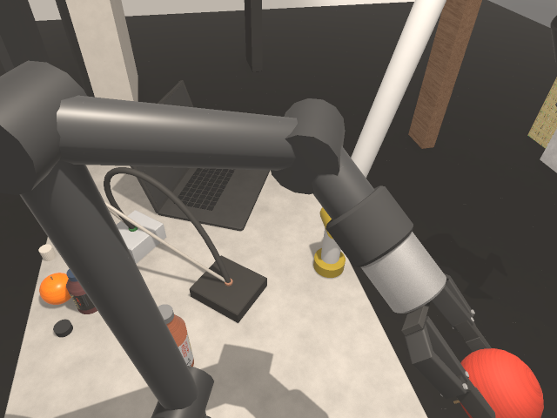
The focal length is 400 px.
> What's the distance to the cap at (47, 252) from the camera position?
approximately 0.926m
> Pixel (237, 222) or pixel (102, 173): which one is nearer the camera?
pixel (237, 222)
> camera to pixel (20, 330) distance pls
approximately 1.631m
> From pixel (401, 394), how far is the cap at (47, 252)?
approximately 0.816m
> Find the difference in distance from the camera, pixel (152, 219) versus pixel (401, 394).
approximately 0.253m
> Let me know the depth of pixel (203, 218).
approximately 1.046m
> Could you tell me how far apart pixel (152, 219) and pixel (20, 330) really are?
approximately 1.091m
